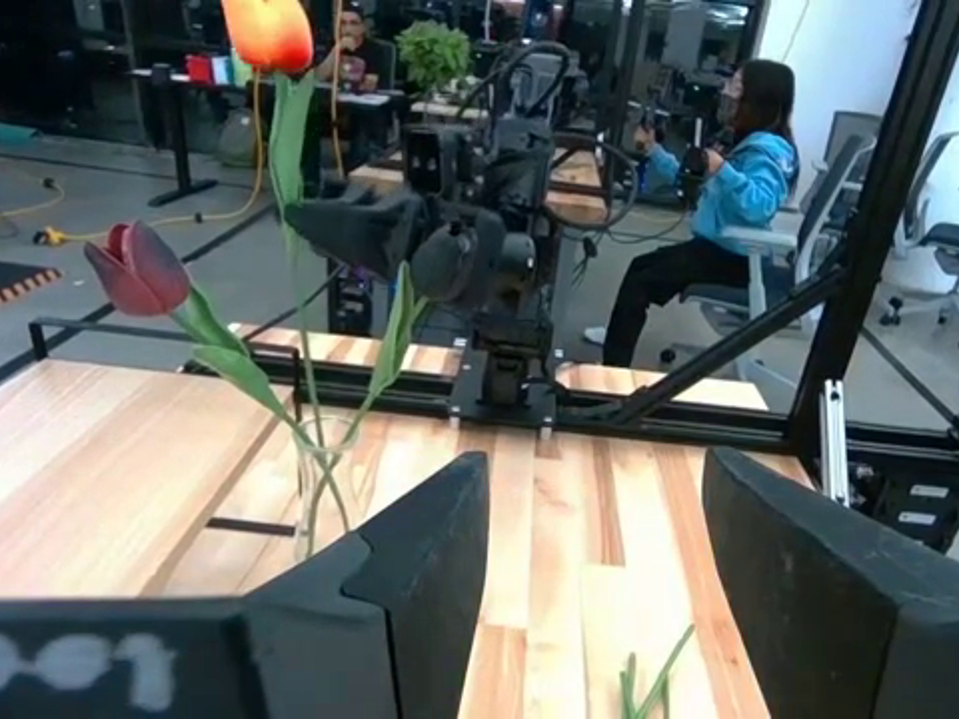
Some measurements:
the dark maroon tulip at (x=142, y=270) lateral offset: left 21cm
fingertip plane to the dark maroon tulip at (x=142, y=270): 21cm
